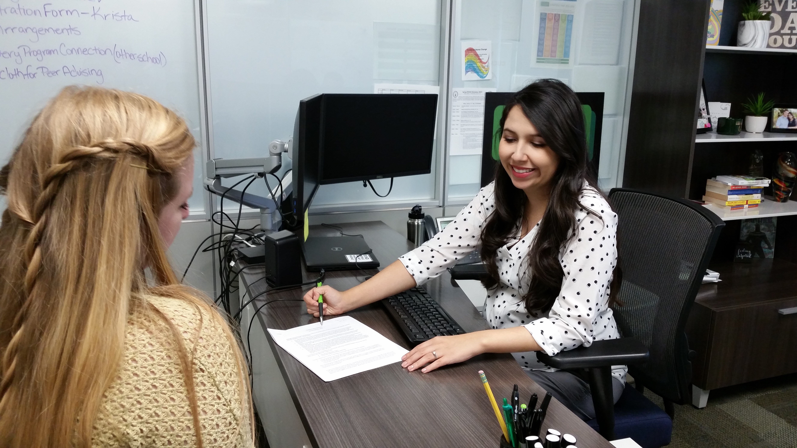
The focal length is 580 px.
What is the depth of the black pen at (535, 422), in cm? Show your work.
Edge pixels: (540, 408), (534, 435)
Physical size parallel to the image plane ≈ 4.3 cm
Size in the image = √((540 - 534)² + (435 - 408)²) = 28 px
Depth = focal length · physical size / size in the image = 580 · 4.3 / 28 = 89.1 cm
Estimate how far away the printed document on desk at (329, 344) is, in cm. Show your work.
Edge pixels: (267, 329), (408, 351)
Physical size parallel to the image plane ≈ 31.7 cm
Size in the image = √((408 - 267)² + (351 - 329)²) = 143 px
Depth = focal length · physical size / size in the image = 580 · 31.7 / 143 = 128.6 cm
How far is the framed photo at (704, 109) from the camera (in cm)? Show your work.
Edge pixels: (703, 80), (698, 133)
Physical size parallel to the image plane ≈ 25.3 cm
Size in the image = √((703 - 698)² + (133 - 80)²) = 53 px
Depth = focal length · physical size / size in the image = 580 · 25.3 / 53 = 276.9 cm
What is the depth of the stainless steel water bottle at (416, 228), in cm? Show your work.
Edge pixels: (416, 205), (415, 247)
Physical size parallel to the image plane ≈ 16.8 cm
Size in the image = √((416 - 415)² + (247 - 205)²) = 42 px
Depth = focal length · physical size / size in the image = 580 · 16.8 / 42 = 232.0 cm
